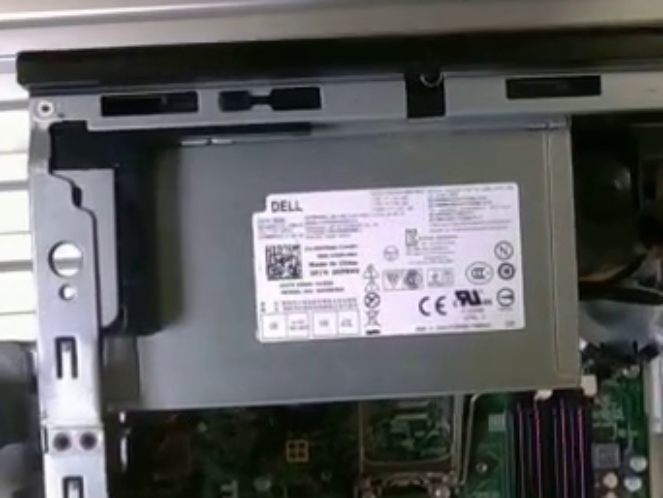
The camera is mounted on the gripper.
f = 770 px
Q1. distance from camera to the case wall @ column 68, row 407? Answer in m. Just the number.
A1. 0.198

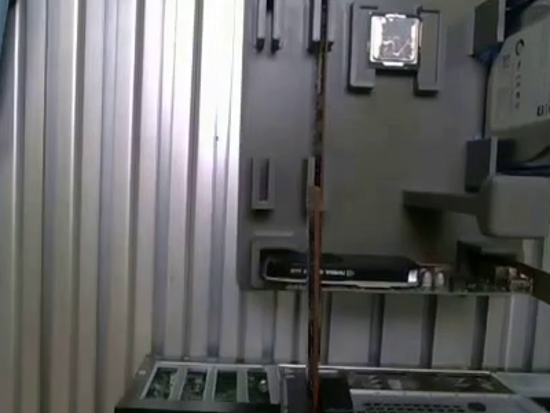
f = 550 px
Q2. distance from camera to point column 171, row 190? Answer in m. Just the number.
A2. 0.380

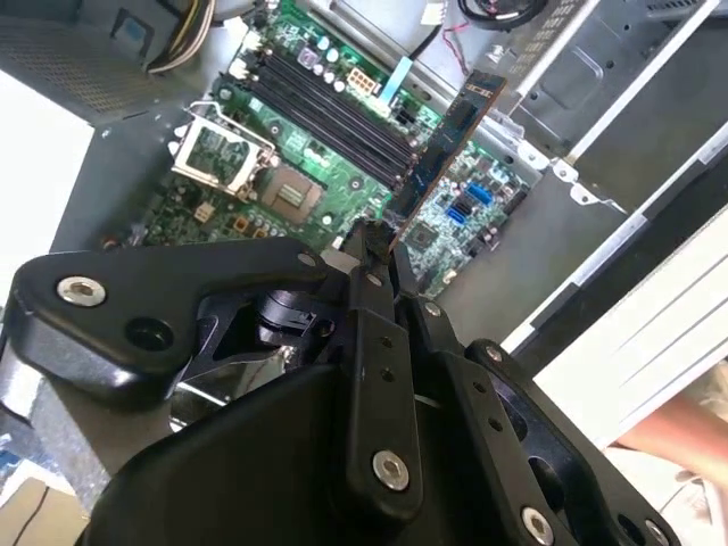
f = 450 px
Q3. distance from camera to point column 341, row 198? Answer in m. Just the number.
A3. 0.370

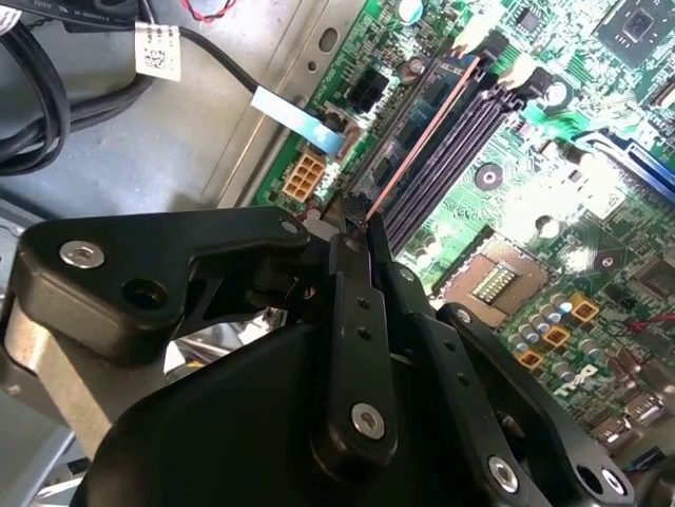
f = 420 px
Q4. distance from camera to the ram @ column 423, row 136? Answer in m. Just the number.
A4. 0.163

